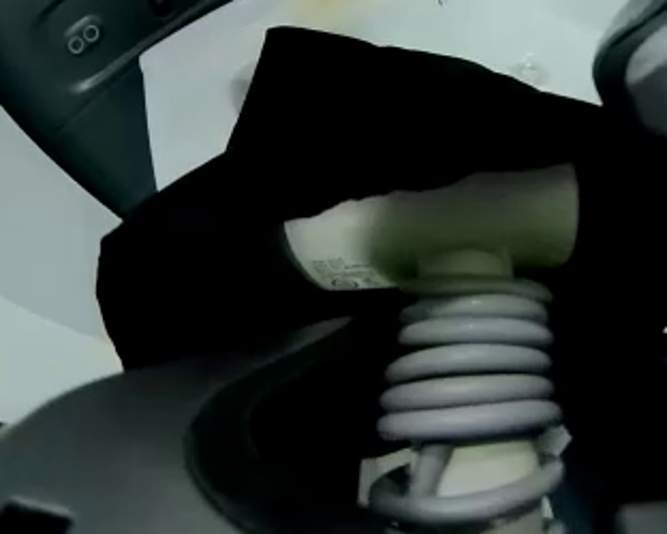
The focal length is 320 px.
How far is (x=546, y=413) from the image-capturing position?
0.223 ft

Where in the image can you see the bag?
[428, 105]

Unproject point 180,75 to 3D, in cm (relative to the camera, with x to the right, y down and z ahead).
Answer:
(-16.3, -16.9, 29.4)

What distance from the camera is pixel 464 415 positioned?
0.07 metres

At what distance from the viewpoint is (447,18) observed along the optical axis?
314 millimetres

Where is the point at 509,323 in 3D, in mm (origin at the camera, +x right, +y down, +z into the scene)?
(41, 16, 74)

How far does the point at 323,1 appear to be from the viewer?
0.874ft

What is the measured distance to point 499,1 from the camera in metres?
0.31

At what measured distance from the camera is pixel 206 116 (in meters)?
0.26

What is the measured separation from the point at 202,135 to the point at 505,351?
0.25 metres

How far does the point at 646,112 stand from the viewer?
3.6cm

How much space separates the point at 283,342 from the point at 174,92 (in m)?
0.29

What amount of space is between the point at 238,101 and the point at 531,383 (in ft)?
0.91

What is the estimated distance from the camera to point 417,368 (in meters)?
0.08

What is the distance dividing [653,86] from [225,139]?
254 mm
